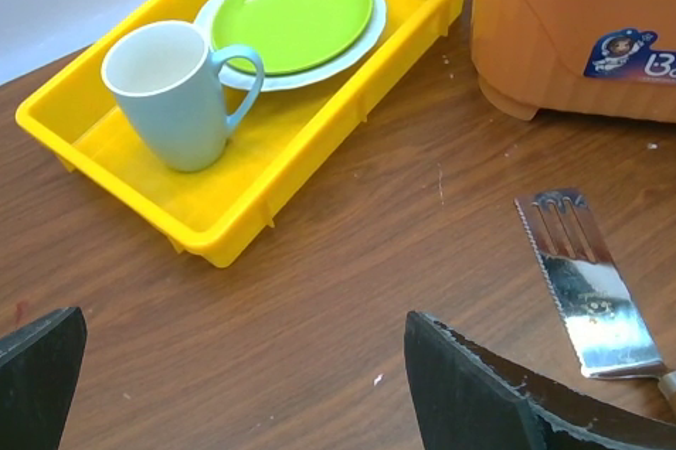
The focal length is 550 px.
Prompt: Rotating the image by a half turn, which half holds the white mug, left or right?
[A] right [B] left
Response: [A] right

Prompt: Which of the image's two halves, left or right, should you print if you want the white mug out of the print?
[A] left [B] right
Response: [B] right

